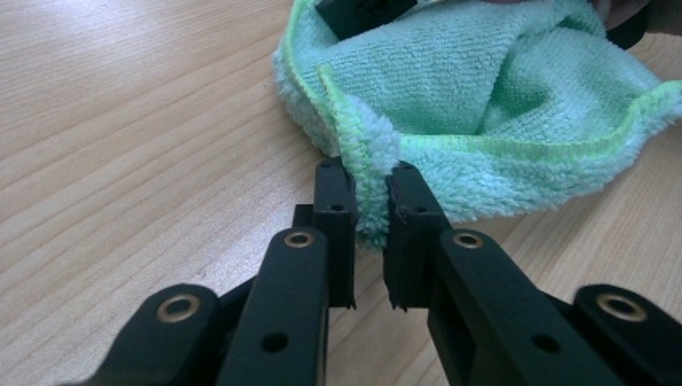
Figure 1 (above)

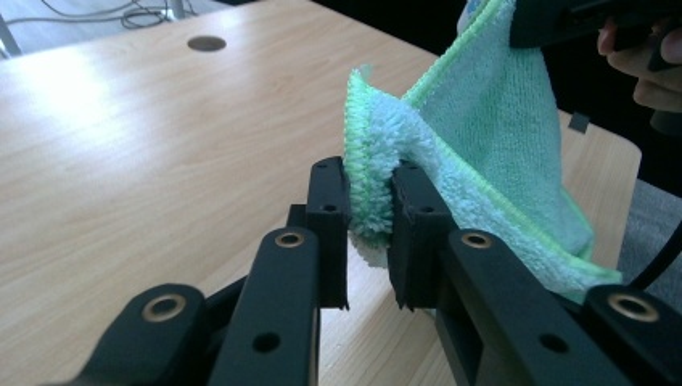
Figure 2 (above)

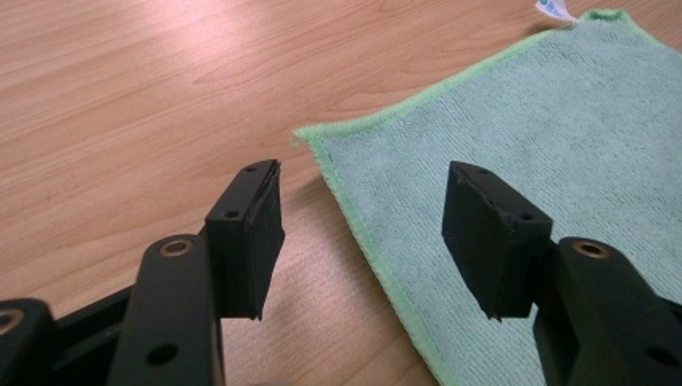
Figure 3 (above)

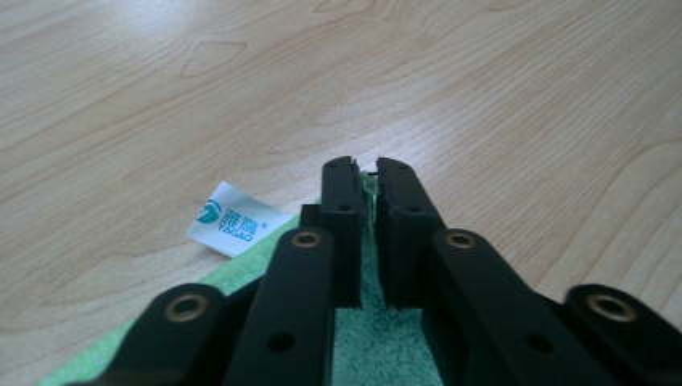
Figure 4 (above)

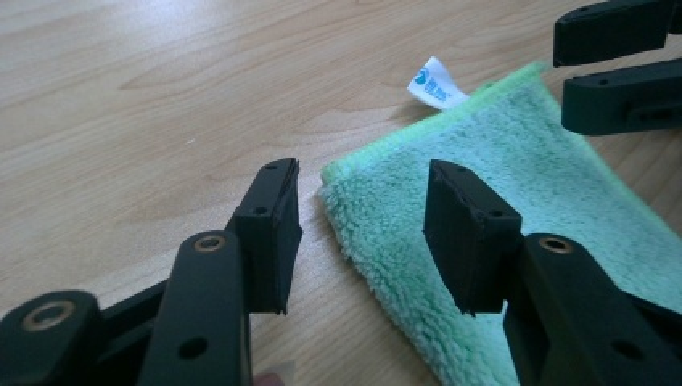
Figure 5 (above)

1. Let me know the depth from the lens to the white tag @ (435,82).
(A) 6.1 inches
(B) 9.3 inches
(A) 6.1 inches
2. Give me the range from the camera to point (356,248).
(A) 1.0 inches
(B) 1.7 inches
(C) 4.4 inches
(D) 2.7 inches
(C) 4.4 inches
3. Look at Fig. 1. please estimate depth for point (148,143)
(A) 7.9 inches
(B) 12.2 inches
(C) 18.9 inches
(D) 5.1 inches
(D) 5.1 inches
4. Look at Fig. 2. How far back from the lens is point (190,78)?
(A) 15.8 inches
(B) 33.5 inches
(A) 15.8 inches
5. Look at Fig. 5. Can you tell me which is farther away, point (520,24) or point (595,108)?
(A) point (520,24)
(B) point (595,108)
(A) point (520,24)
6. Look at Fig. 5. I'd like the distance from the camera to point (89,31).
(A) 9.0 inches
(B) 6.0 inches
(B) 6.0 inches
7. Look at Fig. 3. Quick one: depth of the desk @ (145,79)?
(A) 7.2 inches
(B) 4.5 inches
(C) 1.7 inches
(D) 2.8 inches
(A) 7.2 inches
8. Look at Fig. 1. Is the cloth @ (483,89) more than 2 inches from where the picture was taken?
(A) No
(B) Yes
(B) Yes
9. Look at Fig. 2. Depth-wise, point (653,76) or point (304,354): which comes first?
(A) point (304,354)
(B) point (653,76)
(A) point (304,354)
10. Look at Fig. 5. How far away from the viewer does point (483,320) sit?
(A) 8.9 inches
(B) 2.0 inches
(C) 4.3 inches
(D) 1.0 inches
(C) 4.3 inches
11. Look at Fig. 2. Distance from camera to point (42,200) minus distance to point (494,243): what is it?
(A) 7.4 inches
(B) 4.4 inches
(A) 7.4 inches
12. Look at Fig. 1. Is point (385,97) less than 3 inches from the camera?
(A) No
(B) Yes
(A) No
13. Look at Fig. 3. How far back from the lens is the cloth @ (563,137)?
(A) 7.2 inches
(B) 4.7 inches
(A) 7.2 inches
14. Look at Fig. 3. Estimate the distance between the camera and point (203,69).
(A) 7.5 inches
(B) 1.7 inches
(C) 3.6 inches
(A) 7.5 inches
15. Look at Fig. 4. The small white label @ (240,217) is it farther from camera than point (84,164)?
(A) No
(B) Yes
(A) No
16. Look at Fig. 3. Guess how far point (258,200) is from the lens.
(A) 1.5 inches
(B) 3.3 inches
(B) 3.3 inches
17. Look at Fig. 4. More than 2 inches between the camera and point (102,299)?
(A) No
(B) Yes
(B) Yes
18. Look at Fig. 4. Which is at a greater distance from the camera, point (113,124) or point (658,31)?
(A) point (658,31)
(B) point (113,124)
(A) point (658,31)
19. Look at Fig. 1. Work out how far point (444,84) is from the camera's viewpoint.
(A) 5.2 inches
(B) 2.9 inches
(A) 5.2 inches
